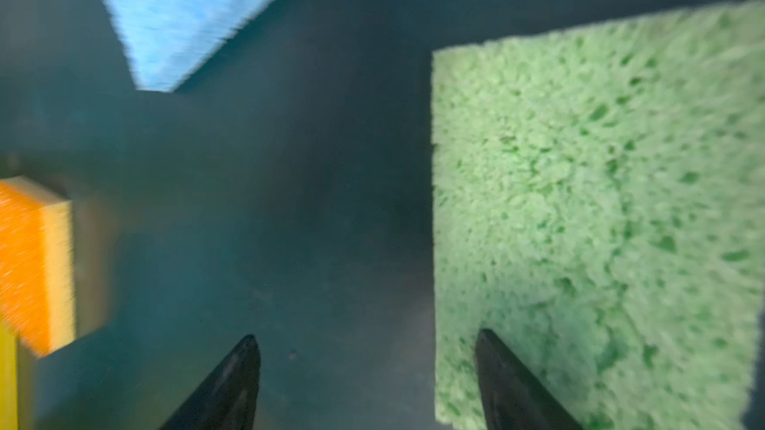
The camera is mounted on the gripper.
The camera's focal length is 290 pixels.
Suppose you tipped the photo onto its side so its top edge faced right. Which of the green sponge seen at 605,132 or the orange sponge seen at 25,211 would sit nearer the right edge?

the green sponge

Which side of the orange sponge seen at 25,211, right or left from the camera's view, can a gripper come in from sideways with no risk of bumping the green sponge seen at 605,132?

left

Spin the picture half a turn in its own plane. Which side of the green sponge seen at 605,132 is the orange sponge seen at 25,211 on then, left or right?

right

